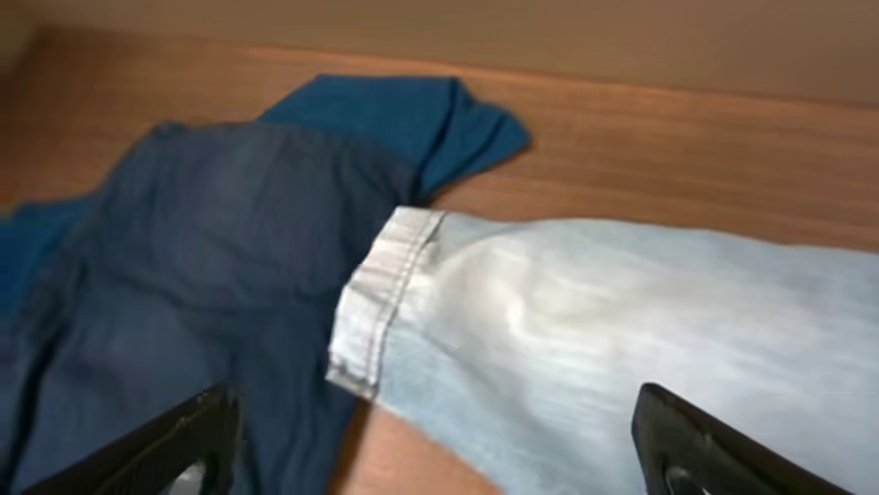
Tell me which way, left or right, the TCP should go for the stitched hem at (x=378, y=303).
left
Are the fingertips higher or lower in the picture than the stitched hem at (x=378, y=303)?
lower
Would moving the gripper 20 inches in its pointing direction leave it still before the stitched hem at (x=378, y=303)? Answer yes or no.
no
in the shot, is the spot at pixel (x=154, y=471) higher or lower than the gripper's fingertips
lower
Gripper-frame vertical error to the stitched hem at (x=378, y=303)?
3.1 inches down
